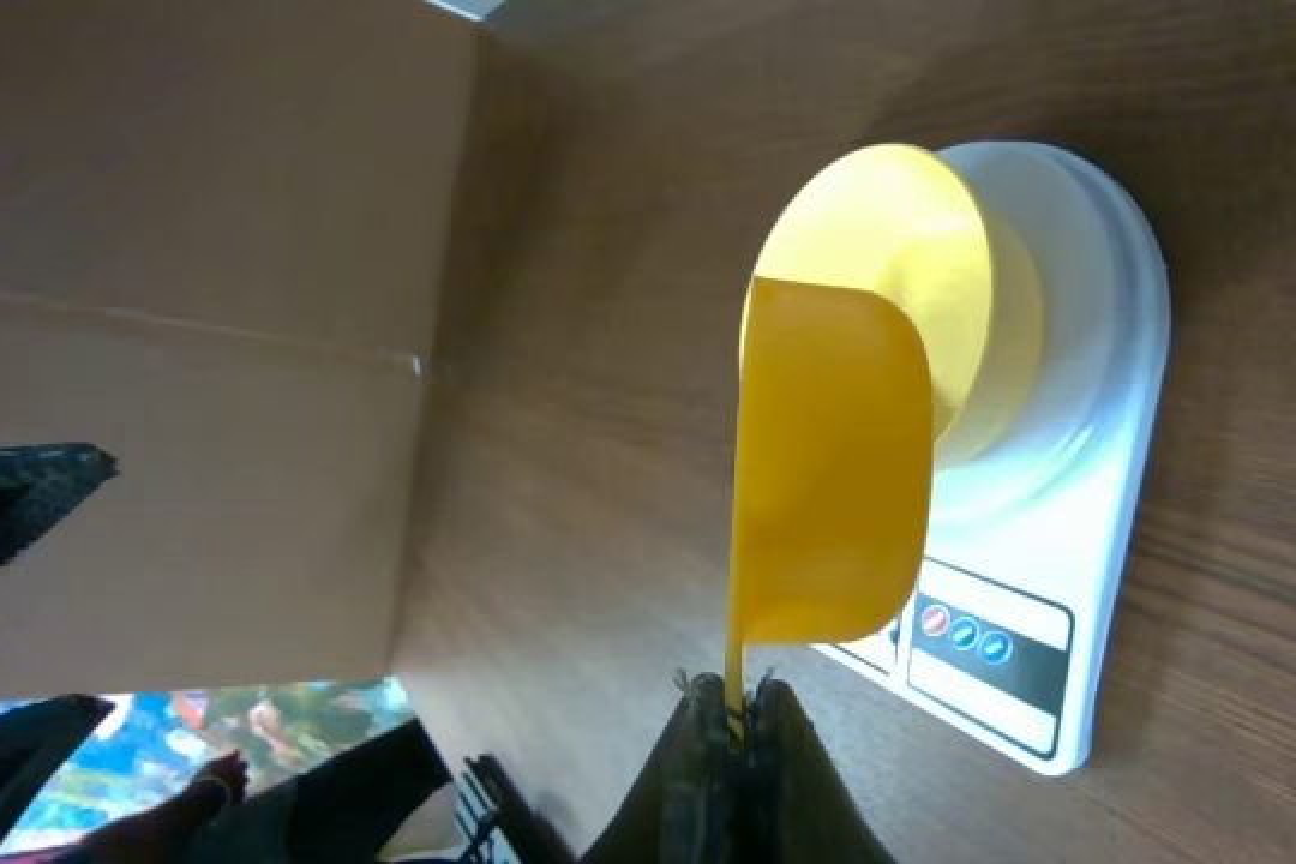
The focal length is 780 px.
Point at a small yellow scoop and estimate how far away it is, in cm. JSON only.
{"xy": [836, 428], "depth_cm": 10.2}
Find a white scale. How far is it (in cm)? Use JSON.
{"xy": [990, 651], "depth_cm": 28.6}
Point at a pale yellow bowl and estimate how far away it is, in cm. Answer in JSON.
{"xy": [889, 231], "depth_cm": 29.9}
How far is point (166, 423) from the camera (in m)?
0.823
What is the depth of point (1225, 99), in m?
0.258
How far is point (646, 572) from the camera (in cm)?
51.5
